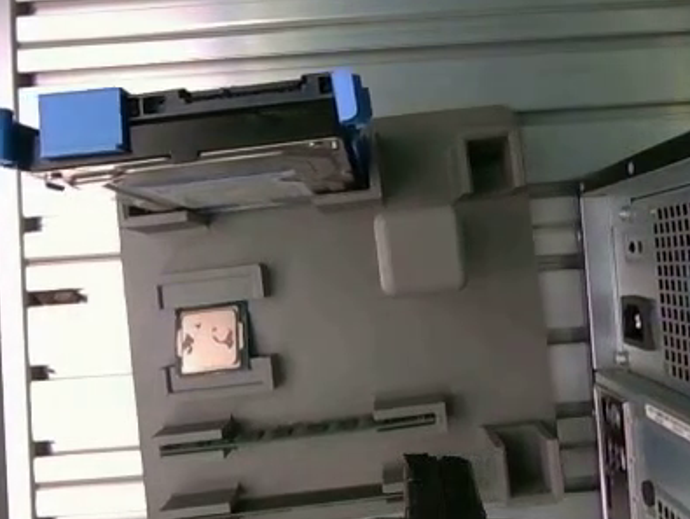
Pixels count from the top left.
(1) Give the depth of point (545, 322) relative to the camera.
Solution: ~36cm
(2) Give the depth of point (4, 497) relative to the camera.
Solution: ~38cm
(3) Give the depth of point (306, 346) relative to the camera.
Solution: ~37cm
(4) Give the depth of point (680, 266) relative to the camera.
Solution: ~27cm
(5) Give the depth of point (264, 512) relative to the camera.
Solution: ~36cm
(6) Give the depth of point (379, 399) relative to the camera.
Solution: ~36cm
